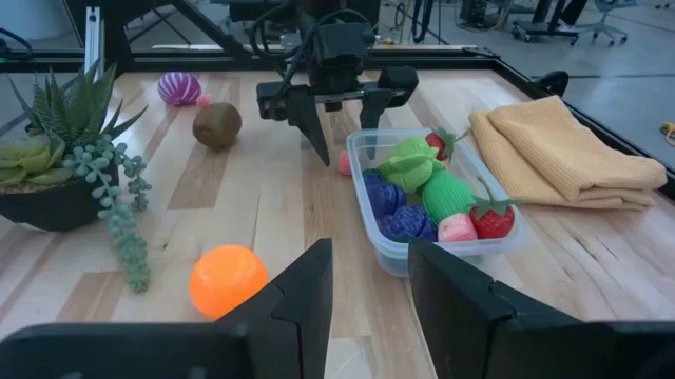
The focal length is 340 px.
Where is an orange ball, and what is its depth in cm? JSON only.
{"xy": [228, 278], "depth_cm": 21.9}
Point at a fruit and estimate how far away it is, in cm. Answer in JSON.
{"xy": [493, 215], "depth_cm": 25.1}
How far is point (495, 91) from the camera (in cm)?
61.6
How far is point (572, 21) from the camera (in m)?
4.07
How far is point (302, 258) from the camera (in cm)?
9.0
